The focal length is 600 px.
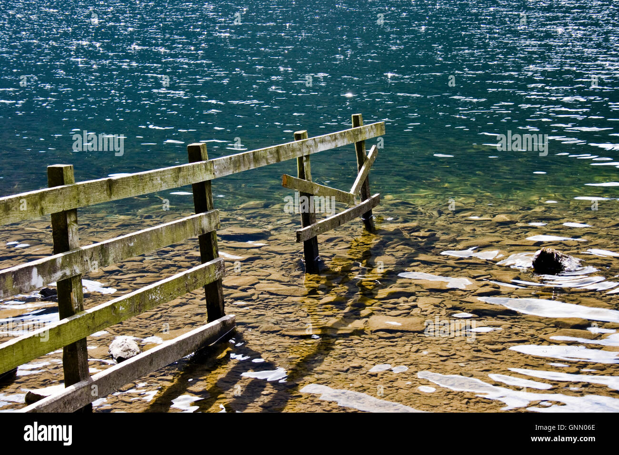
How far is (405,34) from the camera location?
5969 cm

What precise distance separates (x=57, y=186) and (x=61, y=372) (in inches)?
98.4

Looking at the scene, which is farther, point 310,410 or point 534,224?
point 534,224

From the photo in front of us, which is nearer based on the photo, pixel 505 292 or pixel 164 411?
pixel 164 411

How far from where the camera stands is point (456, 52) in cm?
4747

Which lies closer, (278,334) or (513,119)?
(278,334)

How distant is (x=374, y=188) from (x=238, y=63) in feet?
109

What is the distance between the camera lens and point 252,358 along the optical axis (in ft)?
23.7

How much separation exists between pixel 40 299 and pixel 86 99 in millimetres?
28569

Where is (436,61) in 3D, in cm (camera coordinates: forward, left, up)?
(4400, -927, 1215)

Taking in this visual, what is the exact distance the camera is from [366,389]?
633 cm

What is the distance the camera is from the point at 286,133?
2545 cm

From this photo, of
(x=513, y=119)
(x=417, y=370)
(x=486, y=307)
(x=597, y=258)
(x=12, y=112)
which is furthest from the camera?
(x=12, y=112)

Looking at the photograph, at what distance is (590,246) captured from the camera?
35.3 feet

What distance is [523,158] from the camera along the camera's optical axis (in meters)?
19.6

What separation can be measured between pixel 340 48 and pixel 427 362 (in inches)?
1908

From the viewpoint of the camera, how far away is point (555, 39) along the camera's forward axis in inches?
1957

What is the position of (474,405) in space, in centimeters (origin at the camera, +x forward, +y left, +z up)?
(593, -162, -175)

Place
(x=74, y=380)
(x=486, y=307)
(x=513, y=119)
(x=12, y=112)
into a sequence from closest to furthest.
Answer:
(x=74, y=380) → (x=486, y=307) → (x=513, y=119) → (x=12, y=112)

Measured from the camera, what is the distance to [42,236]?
40.9ft

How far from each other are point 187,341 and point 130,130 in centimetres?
2168
